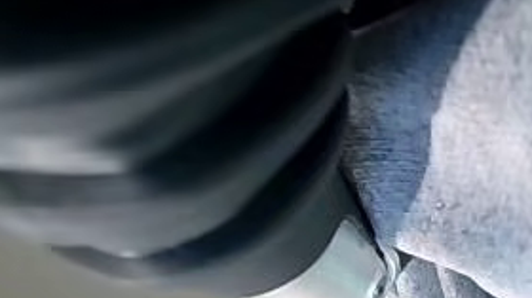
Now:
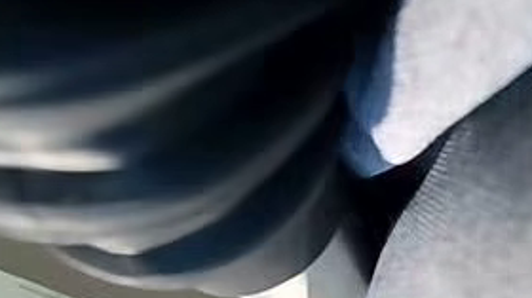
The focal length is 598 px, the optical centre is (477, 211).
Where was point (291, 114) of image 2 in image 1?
on the gripper
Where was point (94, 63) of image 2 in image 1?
on the gripper
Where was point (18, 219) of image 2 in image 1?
on the gripper
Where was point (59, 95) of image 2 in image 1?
on the gripper
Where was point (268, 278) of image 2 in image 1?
on the gripper
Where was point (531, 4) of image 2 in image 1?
moved
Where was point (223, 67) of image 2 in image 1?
on the gripper
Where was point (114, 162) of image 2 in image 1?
on the gripper
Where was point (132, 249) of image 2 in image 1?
on the gripper
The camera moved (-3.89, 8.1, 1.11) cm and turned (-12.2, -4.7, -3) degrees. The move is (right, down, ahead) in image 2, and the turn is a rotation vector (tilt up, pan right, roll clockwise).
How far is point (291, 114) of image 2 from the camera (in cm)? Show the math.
In image 1: it moves with the camera, so can't triangulate
Estimated depth ≈ 6.5 cm
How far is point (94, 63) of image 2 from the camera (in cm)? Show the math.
In image 1: it moves with the camera, so can't triangulate
Estimated depth ≈ 5.4 cm
